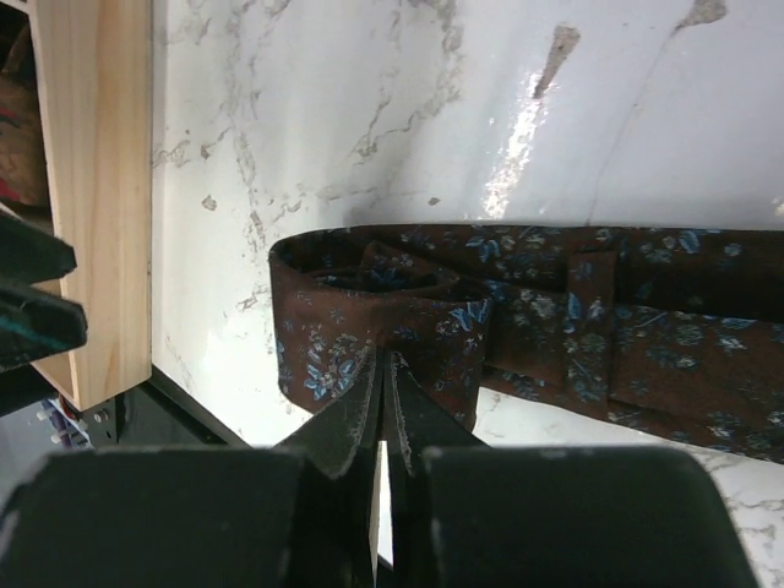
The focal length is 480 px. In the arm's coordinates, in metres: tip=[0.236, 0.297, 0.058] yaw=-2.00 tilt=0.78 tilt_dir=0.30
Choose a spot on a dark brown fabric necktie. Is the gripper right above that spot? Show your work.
Dark brown fabric necktie: at (643, 330)
Where the gripper would land: (449, 317)
Offset right in the picture: about 0.068 m
Offset up in the picture: about 0.016 m (measured parallel to the ground, though from here the point appears below the landing spot)
Picture right, in the arm's axes = (cos(yaw), sin(yaw)) = (cos(-2.00), sin(-2.00)) = (-0.416, -0.909)
Picture up, in the arm's axes = (-sin(yaw), cos(yaw)) = (0.909, -0.416)
Move = offset right * picture right + offset up * picture up = 0.068 * (-0.416, -0.909) + 0.016 * (0.909, -0.416) = (-0.014, -0.068) m
Target = tip + move = (0.236, 0.297) + (-0.014, -0.068) = (0.222, 0.229) m
Distance to move = sqrt((-0.014)^2 + (-0.068)^2) = 0.069 m
Lined up (within 0.02 m)? 0.069 >= 0.02, so no
